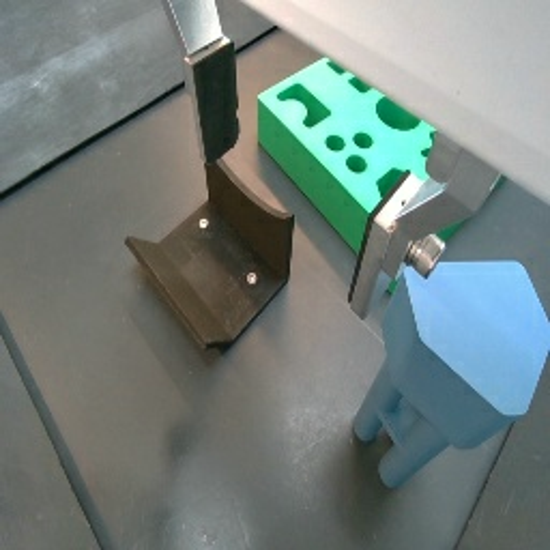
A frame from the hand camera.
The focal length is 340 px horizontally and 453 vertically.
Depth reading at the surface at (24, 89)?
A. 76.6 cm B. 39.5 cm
B. 39.5 cm
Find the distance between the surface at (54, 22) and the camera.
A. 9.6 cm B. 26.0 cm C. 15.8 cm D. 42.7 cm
D. 42.7 cm
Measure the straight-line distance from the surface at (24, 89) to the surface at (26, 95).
0.6 cm
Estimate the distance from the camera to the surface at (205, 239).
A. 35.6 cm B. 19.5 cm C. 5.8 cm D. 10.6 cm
A. 35.6 cm
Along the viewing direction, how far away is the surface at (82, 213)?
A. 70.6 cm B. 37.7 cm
B. 37.7 cm
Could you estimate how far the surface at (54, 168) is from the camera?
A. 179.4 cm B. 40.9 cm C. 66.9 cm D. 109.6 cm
B. 40.9 cm
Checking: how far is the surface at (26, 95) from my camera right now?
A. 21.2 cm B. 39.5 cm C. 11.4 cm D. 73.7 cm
B. 39.5 cm
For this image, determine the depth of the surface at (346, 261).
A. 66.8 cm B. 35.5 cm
B. 35.5 cm
